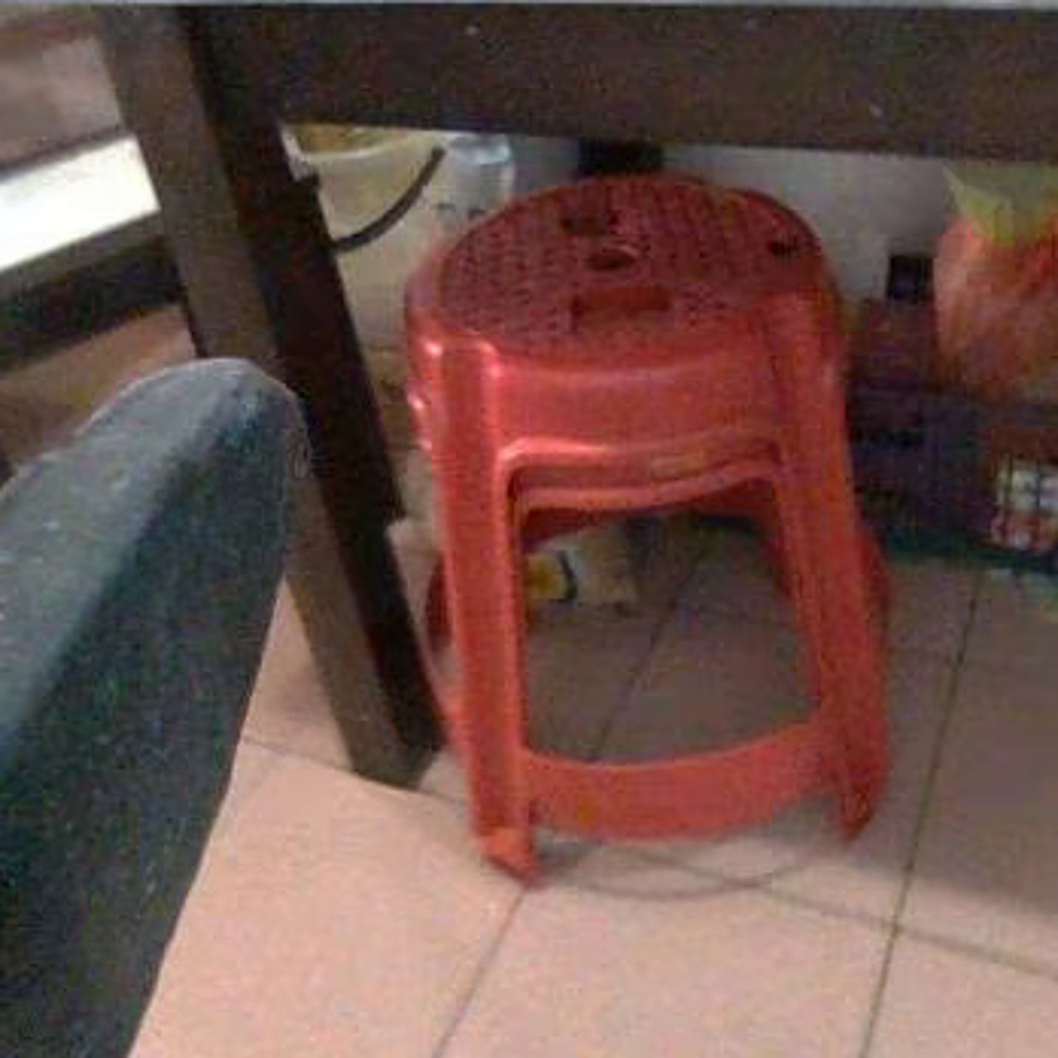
The breadth of the red plastic stool is about 11.2 in.
Taking its longest dimension, the red plastic stool measures about 19.5 in.
